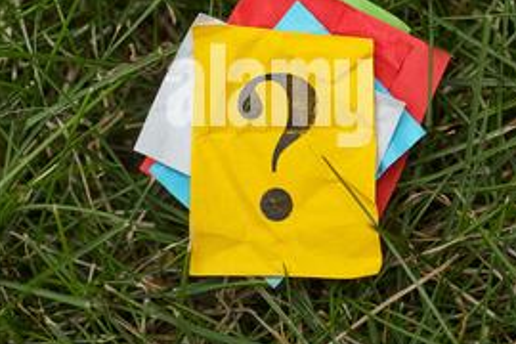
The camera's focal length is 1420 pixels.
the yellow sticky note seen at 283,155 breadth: 0.06 m
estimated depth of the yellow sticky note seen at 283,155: 0.43 m
